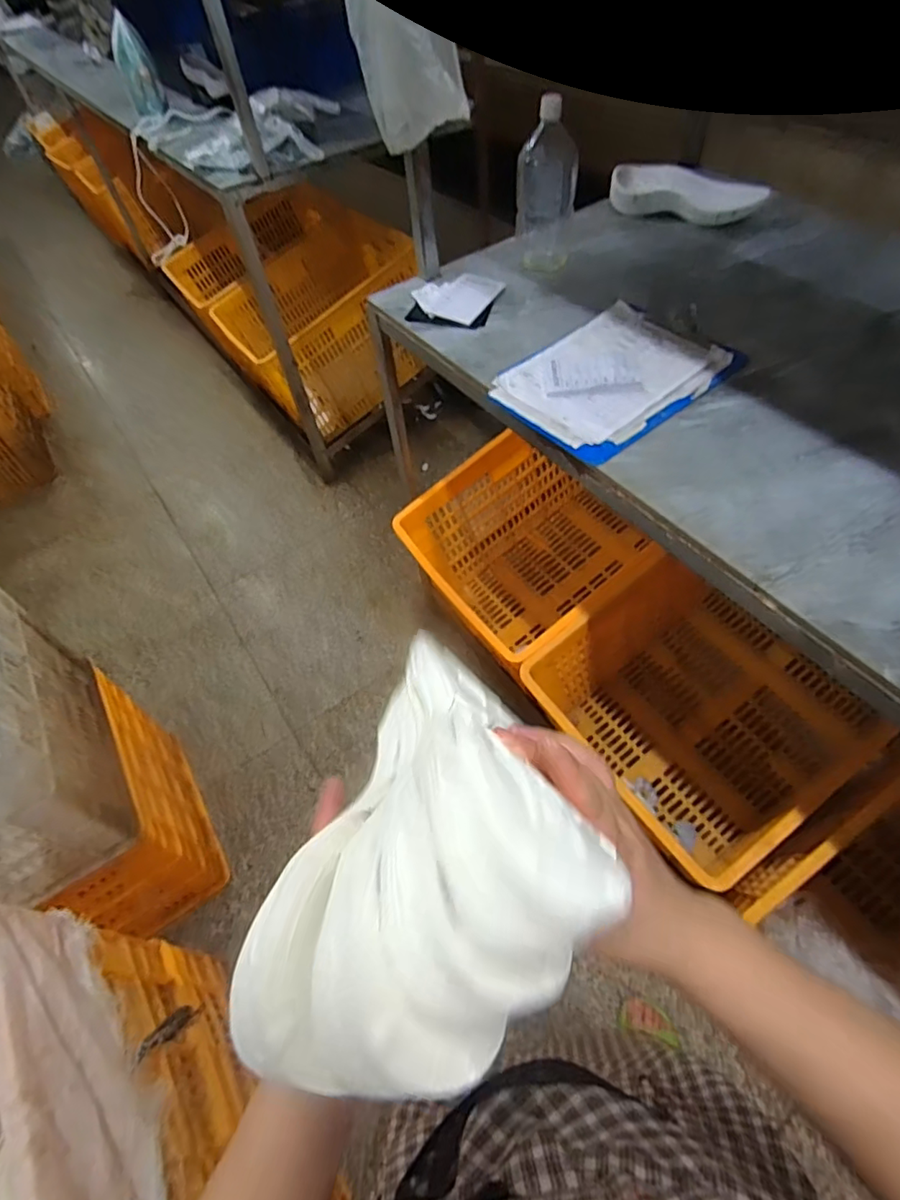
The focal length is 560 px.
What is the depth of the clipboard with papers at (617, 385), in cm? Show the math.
Opposite edges: (490, 397), (744, 359)
Physical size ≈ 35.6 cm
Size in the image = √((744 - 490)² + (397 - 359)²) = 257 px
Depth = focal length × physical size / size in the image = 560 × 35.6 / 257 = 77.6 cm
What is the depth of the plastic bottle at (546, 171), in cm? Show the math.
Opposite edges: (553, 92), (541, 272)
Physical size ≈ 29.5 cm
Size in the image = √((553 - 541)² + (272 - 92)²) = 180 px
Depth = focal length × physical size / size in the image = 560 × 29.5 / 180 = 91.8 cm
